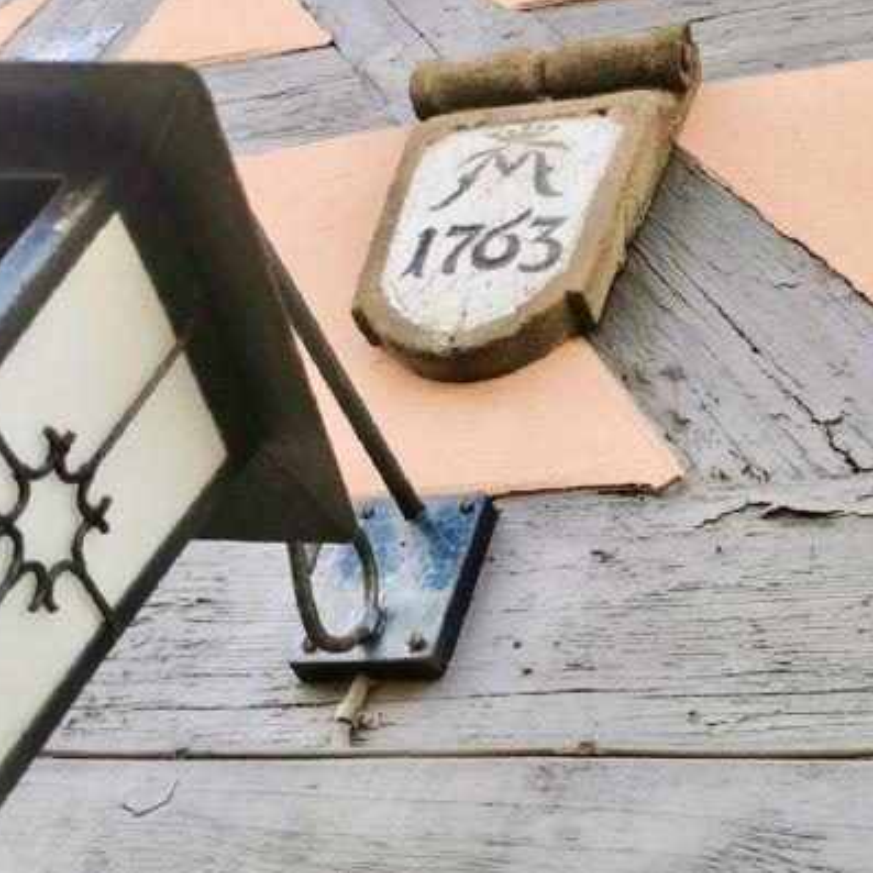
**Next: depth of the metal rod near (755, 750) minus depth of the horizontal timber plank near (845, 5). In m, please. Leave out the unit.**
-0.73

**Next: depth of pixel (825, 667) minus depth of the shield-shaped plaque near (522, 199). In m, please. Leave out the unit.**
-0.39

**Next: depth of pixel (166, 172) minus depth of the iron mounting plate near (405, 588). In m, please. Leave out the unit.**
-0.41

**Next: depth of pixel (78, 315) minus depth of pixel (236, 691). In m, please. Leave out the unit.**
-0.44

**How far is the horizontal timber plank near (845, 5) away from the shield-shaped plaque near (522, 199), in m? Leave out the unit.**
0.49

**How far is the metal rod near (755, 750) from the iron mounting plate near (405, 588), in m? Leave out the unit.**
0.35

